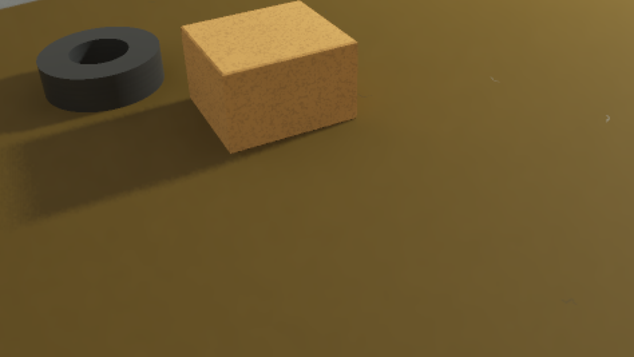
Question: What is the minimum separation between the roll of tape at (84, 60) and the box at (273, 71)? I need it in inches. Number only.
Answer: 0.9

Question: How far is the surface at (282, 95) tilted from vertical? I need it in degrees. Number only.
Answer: 0

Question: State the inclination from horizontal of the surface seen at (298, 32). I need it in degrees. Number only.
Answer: 0

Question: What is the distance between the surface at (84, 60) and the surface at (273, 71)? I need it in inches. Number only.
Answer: 5.3

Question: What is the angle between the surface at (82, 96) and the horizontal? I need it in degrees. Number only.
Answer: 90

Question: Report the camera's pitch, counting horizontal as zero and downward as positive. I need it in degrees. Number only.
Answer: 36

